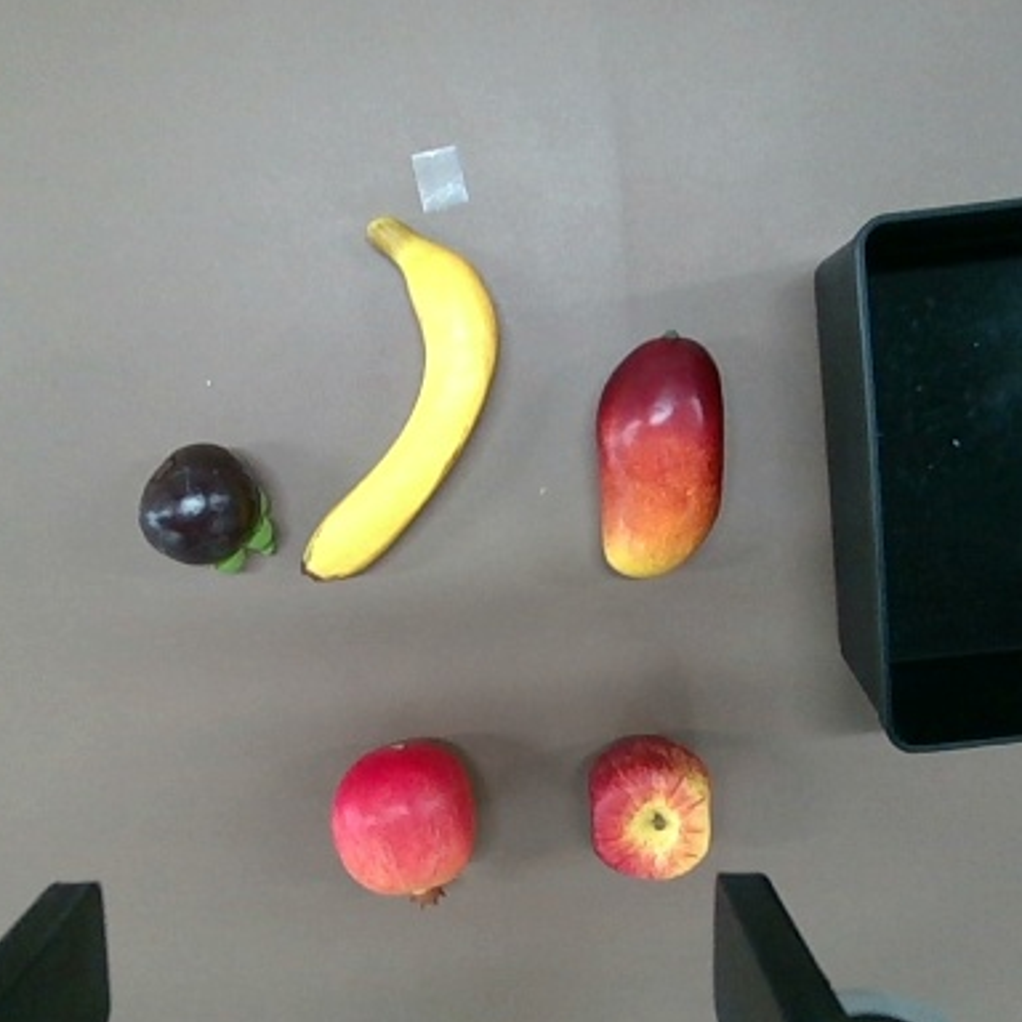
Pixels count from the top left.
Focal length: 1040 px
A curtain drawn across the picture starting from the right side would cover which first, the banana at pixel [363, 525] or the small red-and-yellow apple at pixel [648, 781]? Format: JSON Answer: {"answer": "the small red-and-yellow apple"}
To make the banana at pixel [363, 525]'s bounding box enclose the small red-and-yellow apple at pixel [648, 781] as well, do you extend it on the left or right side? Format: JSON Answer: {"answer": "right"}
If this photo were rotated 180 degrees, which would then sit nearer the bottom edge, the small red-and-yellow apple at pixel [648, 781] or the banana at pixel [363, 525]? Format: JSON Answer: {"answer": "the banana"}
